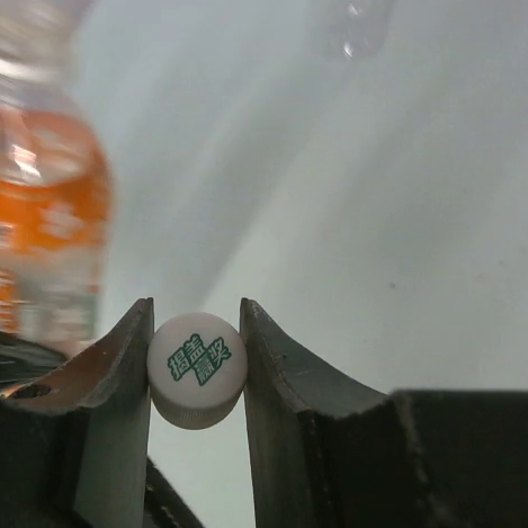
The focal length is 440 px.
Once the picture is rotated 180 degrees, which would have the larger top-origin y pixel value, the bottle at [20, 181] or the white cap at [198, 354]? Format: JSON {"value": "the bottle"}
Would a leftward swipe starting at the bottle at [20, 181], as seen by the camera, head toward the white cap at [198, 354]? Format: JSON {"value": "no"}
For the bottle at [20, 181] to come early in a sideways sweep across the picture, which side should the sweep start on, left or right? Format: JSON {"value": "left"}
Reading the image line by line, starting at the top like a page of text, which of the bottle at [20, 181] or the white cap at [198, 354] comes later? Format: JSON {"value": "the white cap"}
